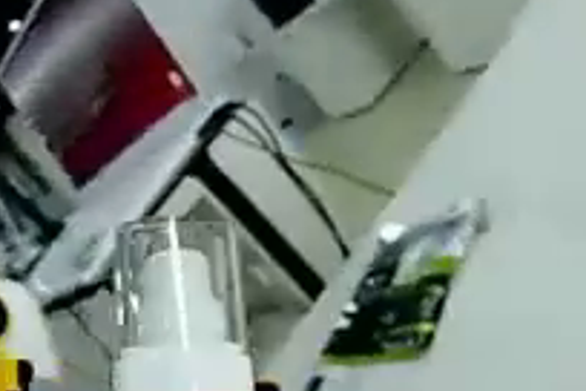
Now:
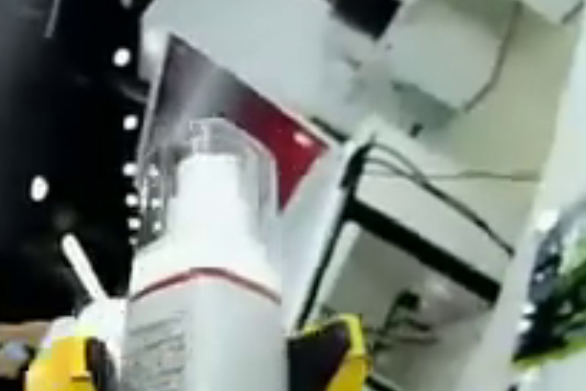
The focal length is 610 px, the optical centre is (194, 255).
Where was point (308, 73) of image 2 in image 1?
[202, 36]
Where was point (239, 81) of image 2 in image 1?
[137, 11]
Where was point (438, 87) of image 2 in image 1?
[320, 91]
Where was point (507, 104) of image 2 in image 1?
[380, 126]
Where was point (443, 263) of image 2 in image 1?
[275, 246]
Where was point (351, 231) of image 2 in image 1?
[195, 186]
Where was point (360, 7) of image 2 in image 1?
out of view
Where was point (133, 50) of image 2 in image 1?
out of view
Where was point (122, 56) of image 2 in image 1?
out of view
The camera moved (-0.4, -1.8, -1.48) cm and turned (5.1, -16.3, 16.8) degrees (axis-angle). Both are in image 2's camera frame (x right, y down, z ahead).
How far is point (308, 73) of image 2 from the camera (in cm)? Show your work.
Same point in image 1: (202, 36)
Lens distortion: too large to triangulate
Depth ≈ 426.5 cm
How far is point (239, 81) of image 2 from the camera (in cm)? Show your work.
Same point in image 1: (137, 11)
Lens distortion: too large to triangulate
Depth ≈ 62.9 cm
